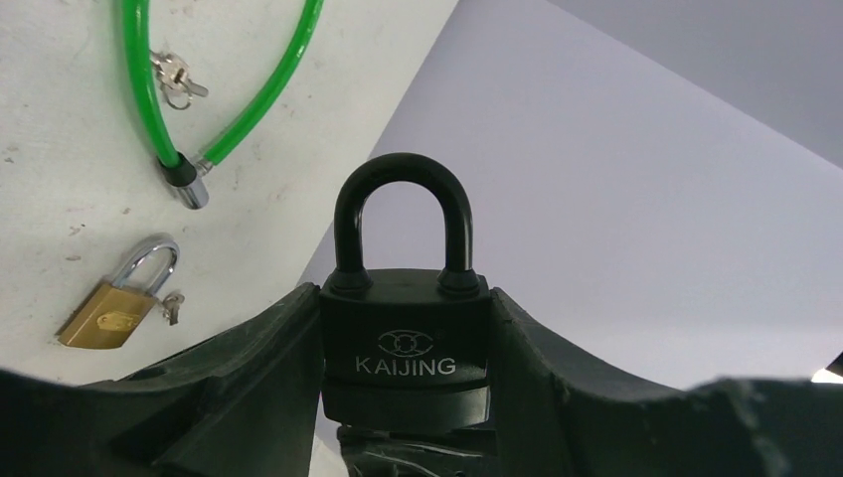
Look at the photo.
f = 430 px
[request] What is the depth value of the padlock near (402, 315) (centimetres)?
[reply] 12.2
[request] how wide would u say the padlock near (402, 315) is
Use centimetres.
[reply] 5.0
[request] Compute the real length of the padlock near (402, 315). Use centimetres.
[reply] 8.7
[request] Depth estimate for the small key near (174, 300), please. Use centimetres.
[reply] 42.6
